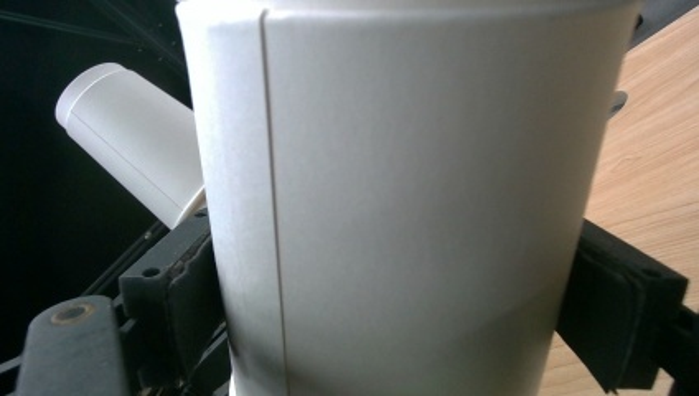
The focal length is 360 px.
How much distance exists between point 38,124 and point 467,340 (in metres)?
1.617

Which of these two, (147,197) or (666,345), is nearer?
(666,345)

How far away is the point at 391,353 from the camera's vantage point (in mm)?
60

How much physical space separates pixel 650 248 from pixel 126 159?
0.342 meters

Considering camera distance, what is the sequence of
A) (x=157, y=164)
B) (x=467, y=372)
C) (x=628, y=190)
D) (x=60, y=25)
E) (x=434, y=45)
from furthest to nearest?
(x=60, y=25) → (x=628, y=190) → (x=157, y=164) → (x=467, y=372) → (x=434, y=45)

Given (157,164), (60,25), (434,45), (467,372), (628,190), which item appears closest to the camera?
(434,45)

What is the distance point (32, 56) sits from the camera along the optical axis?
127.8 cm

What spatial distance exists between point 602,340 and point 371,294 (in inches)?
1.96

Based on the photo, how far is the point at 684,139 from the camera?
25.3cm

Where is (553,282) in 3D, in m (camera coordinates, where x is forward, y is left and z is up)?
(0.064, -0.037, -0.015)

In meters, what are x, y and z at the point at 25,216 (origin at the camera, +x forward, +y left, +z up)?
(1.138, 1.034, -0.062)

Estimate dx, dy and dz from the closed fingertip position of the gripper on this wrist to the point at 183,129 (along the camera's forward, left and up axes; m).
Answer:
(0.134, 0.123, 0.053)

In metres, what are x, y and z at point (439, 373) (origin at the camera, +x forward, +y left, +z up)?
(0.062, -0.016, -0.031)

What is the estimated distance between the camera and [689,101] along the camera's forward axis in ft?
0.890

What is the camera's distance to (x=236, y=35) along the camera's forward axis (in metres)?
0.047

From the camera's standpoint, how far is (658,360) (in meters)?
0.065

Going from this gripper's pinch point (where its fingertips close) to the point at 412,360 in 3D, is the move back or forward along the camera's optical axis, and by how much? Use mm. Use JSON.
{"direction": "back", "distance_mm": 52}

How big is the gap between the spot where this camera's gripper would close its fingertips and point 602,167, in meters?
0.281

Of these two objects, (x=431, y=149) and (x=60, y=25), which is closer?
(x=431, y=149)

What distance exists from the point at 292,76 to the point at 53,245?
1472 millimetres

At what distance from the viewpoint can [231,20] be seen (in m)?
0.046

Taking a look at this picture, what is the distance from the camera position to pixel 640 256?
68mm

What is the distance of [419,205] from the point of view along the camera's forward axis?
1.98 inches

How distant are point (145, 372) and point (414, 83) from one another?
7.1 centimetres

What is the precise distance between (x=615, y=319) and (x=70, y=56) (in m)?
1.793

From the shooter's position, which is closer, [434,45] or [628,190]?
[434,45]

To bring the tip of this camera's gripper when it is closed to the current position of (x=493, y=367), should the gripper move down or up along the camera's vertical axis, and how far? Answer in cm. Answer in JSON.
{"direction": "down", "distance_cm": 2.4}
